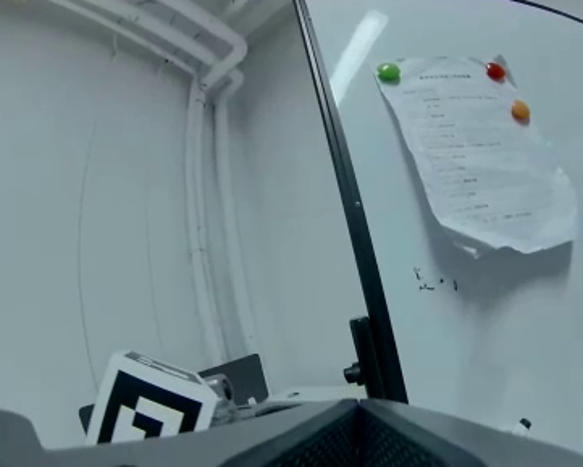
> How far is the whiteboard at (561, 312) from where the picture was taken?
0.154 m
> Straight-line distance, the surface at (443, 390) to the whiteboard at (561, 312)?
0.167 m
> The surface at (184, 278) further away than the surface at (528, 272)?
yep
